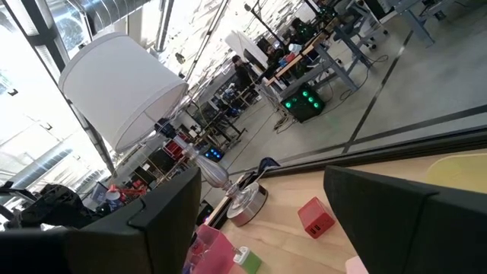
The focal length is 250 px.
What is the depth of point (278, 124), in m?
4.644
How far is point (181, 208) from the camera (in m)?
0.080
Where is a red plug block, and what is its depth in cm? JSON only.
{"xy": [316, 221], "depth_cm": 39.3}
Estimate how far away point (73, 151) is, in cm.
456.3
